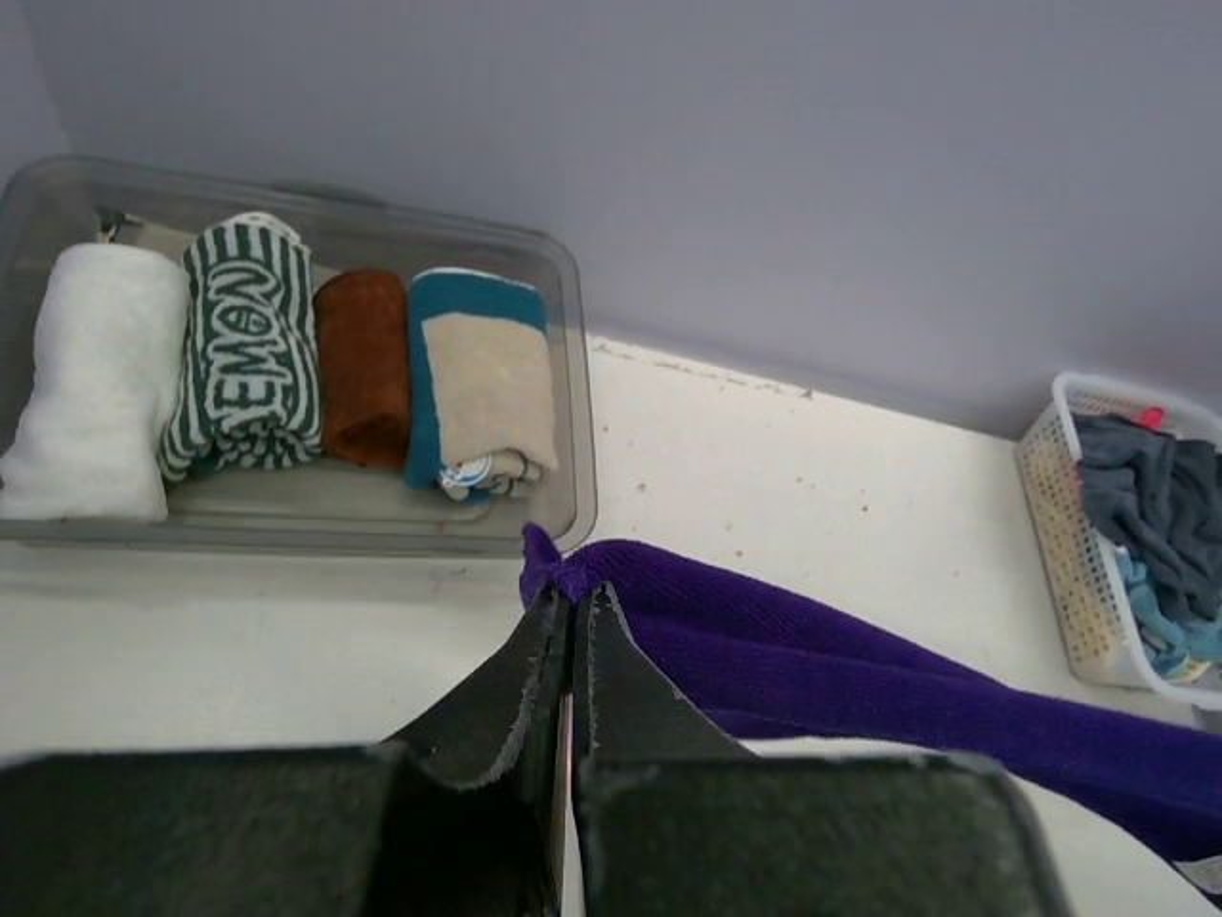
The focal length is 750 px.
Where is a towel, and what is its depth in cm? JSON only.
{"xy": [478, 325], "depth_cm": 60.4}
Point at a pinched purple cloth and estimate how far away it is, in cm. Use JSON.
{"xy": [783, 667], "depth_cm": 16.1}
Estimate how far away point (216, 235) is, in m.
0.560
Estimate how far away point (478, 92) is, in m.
0.537
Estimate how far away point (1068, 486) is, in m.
0.753
